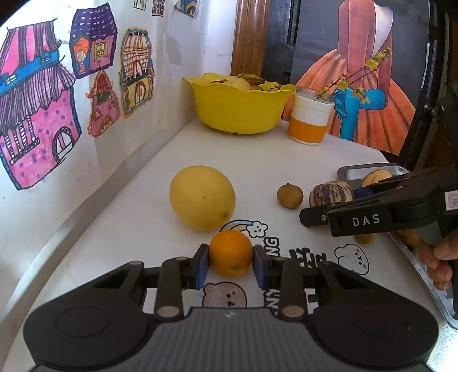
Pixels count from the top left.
The physical width of the big yellow citrus comes out to 0.052 m.
The big yellow citrus appears at a camera distance of 0.160 m.
From where the picture was taken, the small orange is about 0.133 m away.
